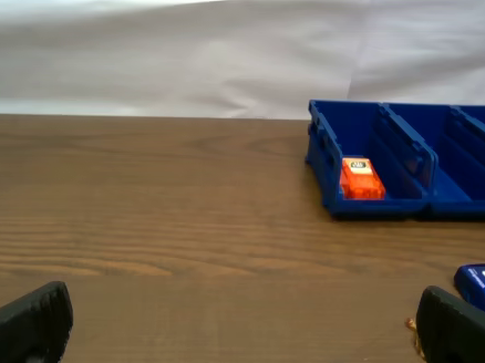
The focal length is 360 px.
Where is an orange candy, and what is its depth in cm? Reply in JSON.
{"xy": [361, 178], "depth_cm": 40.1}
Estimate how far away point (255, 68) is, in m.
0.582
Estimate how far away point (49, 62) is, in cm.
57.0
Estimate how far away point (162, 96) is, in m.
0.605
